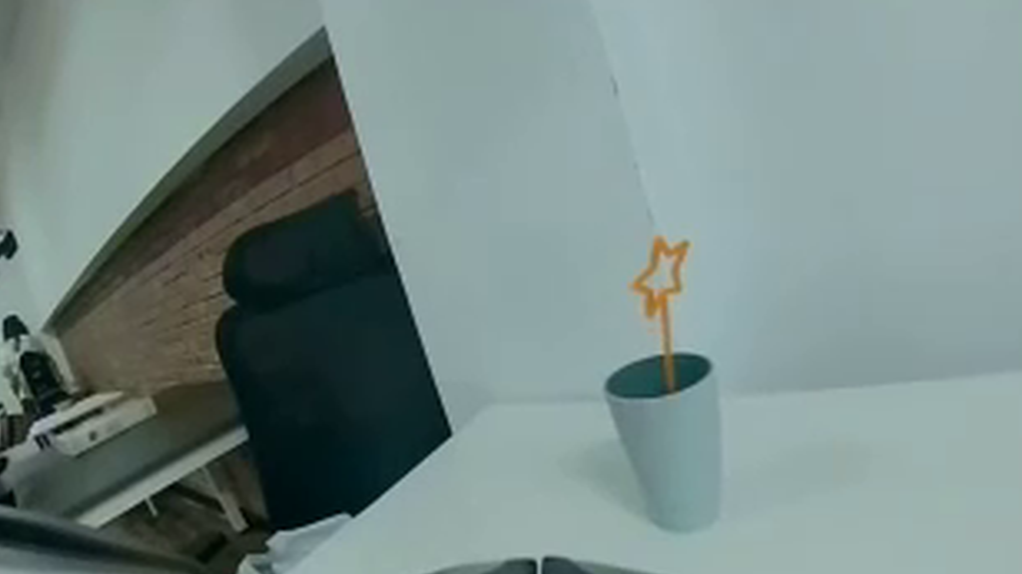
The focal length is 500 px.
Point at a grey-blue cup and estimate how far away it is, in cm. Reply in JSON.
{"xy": [668, 432], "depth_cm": 31.6}
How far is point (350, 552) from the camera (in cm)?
43.0
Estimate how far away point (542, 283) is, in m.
0.61
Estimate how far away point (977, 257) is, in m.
0.50
